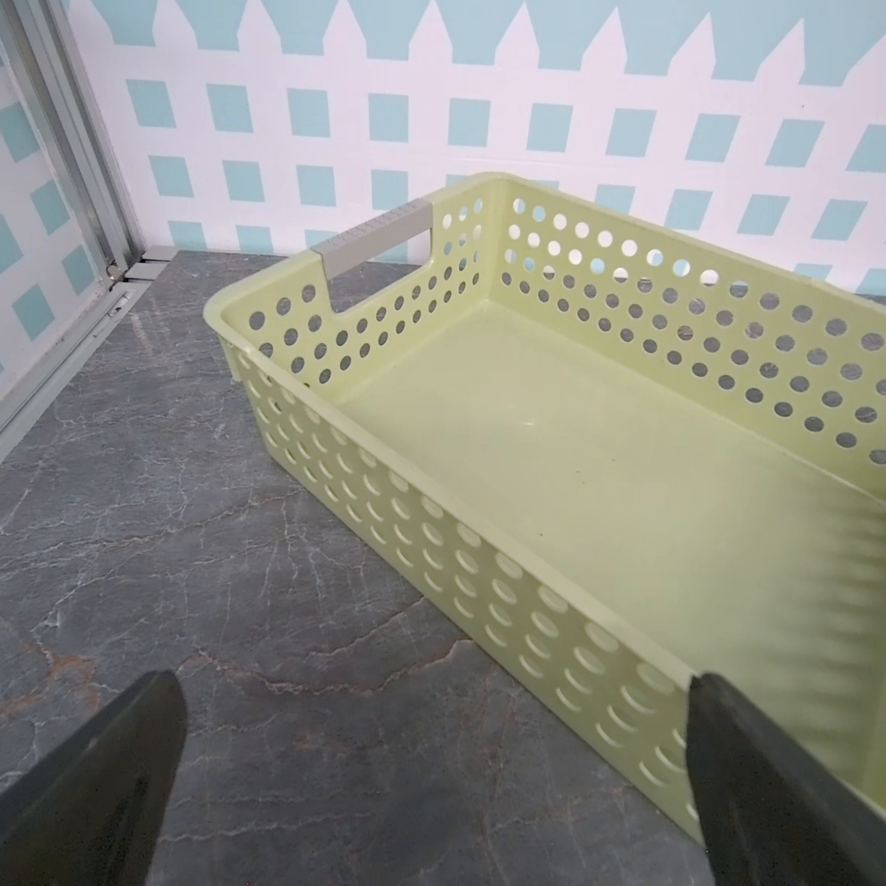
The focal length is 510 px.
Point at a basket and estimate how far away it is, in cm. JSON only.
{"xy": [683, 467], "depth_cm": 26.6}
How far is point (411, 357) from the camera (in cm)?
32.3
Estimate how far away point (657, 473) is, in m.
0.263
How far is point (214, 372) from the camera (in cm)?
31.3
